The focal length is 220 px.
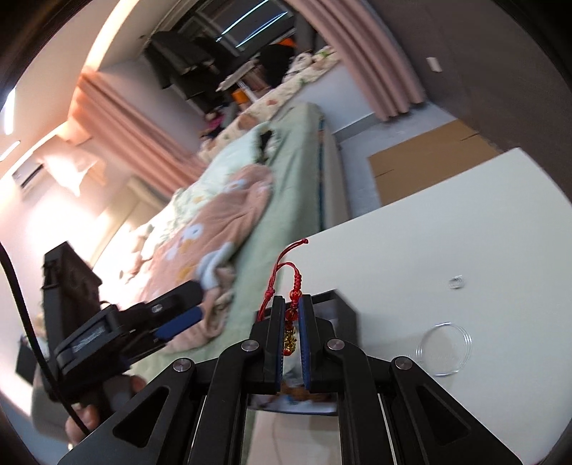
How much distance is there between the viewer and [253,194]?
2.083 feet

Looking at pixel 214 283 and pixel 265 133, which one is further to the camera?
pixel 265 133

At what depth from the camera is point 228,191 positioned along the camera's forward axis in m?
0.644

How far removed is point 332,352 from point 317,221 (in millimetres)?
525

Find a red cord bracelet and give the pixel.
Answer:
[291,315]

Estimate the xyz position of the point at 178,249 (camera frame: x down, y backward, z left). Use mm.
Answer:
(9, -578, 315)

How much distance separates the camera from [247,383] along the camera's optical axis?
0.066 metres

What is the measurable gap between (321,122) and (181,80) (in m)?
1.452

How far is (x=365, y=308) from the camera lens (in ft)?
0.753

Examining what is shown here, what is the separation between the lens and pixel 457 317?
15.3 cm

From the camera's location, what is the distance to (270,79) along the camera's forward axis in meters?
1.428

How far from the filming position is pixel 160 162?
176.6 cm

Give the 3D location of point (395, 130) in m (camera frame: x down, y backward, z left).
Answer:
(-0.778, -1.212, -0.713)

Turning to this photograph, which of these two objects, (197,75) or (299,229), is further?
(197,75)

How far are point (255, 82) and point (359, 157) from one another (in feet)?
4.928

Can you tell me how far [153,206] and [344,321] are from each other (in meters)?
2.597

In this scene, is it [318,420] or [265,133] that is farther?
[265,133]

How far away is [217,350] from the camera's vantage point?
0.343m
